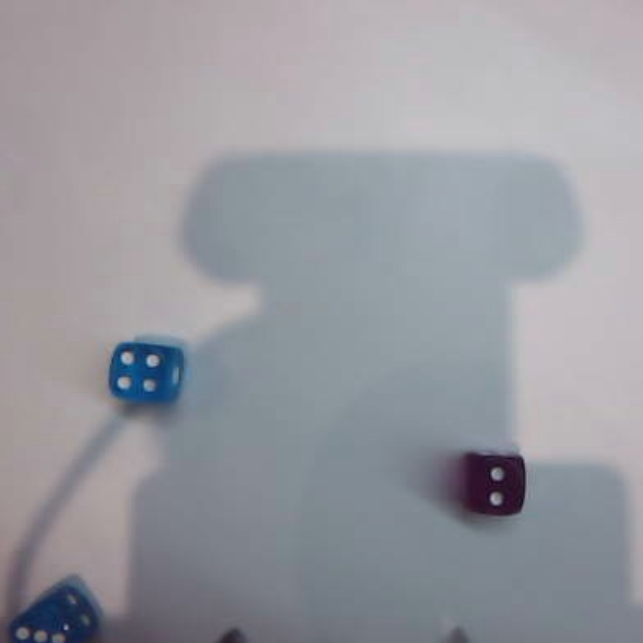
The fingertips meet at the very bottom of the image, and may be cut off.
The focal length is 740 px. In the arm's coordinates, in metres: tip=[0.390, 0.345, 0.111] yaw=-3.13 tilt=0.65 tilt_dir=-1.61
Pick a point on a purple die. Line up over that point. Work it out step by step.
Purple die: at (492, 483)
Where the gripper would land: (364, 544)
Offset right in the image: about 0.025 m
Offset up in the image: about 0.015 m
Image right, in the arm's axes = (cos(yaw), sin(yaw)) = (cos(-3.13), sin(-3.13)) = (-1.000, -0.012)
Image up, in the arm's axes = (-sin(yaw), cos(yaw)) = (0.012, -1.000)
Move = offset right * image right + offset up * image up = 0.025 * (-1.000, -0.012) + 0.015 * (0.012, -1.000) = (-0.025, -0.015) m
Goal = tip + move = (0.390, 0.345) + (-0.025, -0.015) = (0.365, 0.330) m
Distance to move = sqrt((-0.025)^2 + (-0.015)^2) = 0.029 m
Lined up already (within 0.02 m)? 0.029 >= 0.02, so no
